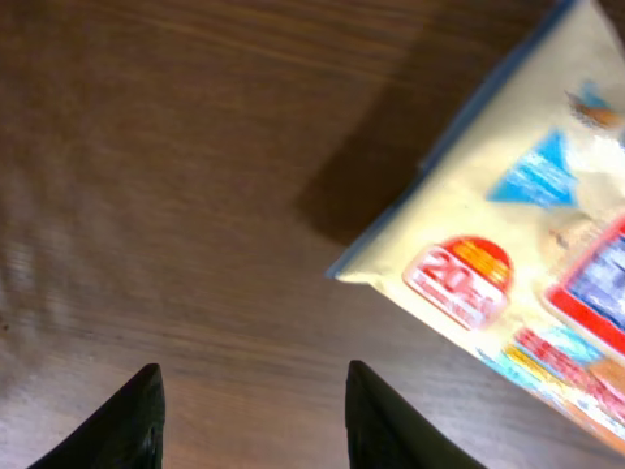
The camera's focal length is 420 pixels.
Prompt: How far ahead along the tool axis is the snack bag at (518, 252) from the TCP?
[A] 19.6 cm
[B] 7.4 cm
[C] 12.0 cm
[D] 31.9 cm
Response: [B]

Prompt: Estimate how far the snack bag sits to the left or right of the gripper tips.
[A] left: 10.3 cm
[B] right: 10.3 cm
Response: [B]

